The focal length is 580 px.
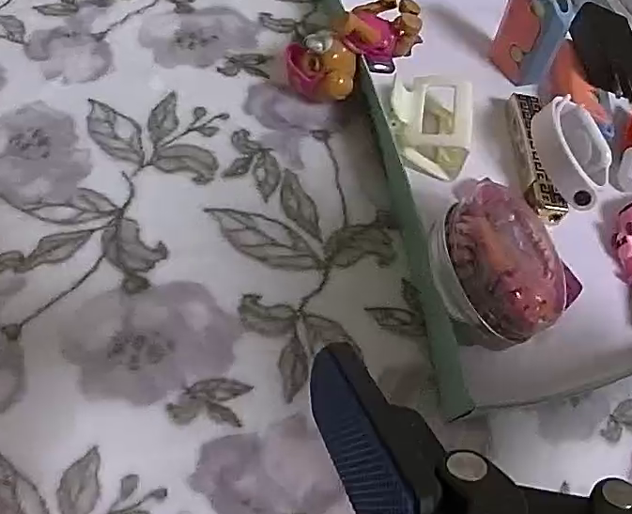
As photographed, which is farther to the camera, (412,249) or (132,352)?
(412,249)

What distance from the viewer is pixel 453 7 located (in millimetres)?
375

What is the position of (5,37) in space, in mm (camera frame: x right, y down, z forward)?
(-195, -143, 312)

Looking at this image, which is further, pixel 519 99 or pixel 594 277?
pixel 519 99

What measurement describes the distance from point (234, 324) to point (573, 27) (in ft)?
0.95

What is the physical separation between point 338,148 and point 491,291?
0.12m

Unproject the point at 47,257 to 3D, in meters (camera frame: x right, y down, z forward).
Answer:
(-0.125, 0.002, 0.249)

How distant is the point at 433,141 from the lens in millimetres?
281

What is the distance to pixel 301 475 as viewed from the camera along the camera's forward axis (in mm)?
226

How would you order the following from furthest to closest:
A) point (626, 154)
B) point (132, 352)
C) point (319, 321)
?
point (626, 154)
point (319, 321)
point (132, 352)

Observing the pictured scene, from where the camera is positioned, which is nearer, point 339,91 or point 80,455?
point 80,455

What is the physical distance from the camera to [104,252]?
25.6 cm

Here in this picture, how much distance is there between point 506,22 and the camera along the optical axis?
32.5 cm

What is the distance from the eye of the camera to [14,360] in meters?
0.22

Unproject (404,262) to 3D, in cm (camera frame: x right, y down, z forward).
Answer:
(4.3, 0.3, 27.9)

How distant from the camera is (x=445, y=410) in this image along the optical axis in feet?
0.80

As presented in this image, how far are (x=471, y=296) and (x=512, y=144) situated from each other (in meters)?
0.13

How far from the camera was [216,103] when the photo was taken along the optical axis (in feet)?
1.01

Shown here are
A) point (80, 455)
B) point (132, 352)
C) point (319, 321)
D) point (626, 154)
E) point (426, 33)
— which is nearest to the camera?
point (80, 455)

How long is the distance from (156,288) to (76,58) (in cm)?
16.1

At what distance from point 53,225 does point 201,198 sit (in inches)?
2.91

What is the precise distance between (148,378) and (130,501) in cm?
5.4

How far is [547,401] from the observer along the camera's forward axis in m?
0.26
